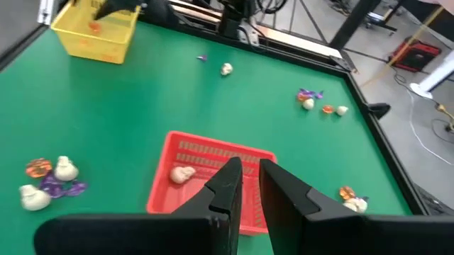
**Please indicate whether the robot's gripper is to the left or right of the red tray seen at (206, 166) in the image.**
right

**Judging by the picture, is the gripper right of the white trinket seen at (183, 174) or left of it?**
right

